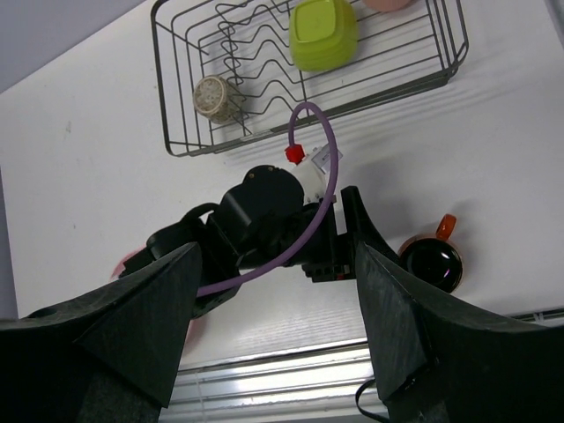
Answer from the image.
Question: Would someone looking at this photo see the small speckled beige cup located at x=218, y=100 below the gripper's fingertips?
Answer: no

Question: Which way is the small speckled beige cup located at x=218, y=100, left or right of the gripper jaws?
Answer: left

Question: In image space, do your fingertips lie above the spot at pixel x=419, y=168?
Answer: no

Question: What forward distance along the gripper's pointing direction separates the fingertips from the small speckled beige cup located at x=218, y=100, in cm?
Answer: 39

